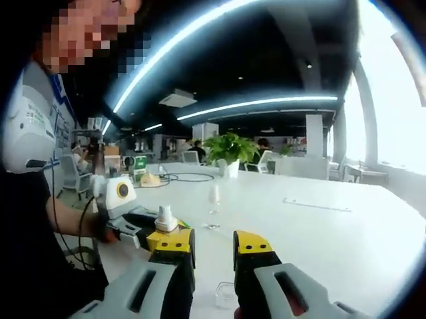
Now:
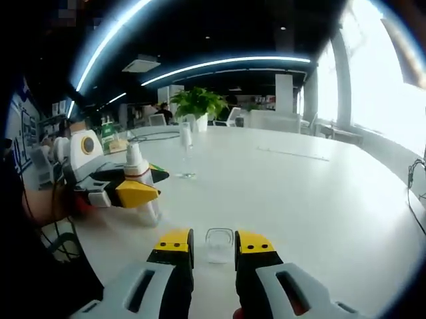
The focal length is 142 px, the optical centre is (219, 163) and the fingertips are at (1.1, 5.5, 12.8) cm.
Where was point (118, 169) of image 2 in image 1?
[149, 216]
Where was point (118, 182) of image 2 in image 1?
[148, 231]
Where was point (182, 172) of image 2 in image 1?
[207, 222]
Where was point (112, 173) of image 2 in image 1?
[144, 220]
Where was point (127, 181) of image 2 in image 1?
[157, 232]
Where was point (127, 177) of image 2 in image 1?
[157, 230]
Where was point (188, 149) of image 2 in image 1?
[216, 205]
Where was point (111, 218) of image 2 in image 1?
[136, 252]
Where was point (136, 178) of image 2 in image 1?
[165, 233]
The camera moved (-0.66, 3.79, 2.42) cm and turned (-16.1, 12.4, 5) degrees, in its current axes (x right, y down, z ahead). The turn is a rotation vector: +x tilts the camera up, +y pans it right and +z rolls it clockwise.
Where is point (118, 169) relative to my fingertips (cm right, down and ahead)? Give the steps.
Match in image 1: (149, 216)
Lens distortion: too large to triangulate
Depth by eye ≈ 17.3 cm
Right of the camera ≈ -15.0 cm
Down from the camera ≈ 0.8 cm
From the fingertips = (right, down, depth) - fingertips = (-15.0, 0.8, 17.3) - (1.1, 5.5, 12.8) = (-16.1, -4.7, 4.5) cm
Between the fingers? no
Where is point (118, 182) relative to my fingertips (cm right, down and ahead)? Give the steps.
Match in image 1: (148, 231)
Lens distortion: too large to triangulate
Depth by eye ≈ 13.5 cm
Right of the camera ≈ -11.9 cm
Down from the camera ≈ 2.2 cm
From the fingertips = (right, down, depth) - fingertips = (-11.9, 2.2, 13.5) - (1.1, 5.5, 12.8) = (-13.0, -3.3, 0.7) cm
Between the fingers? no
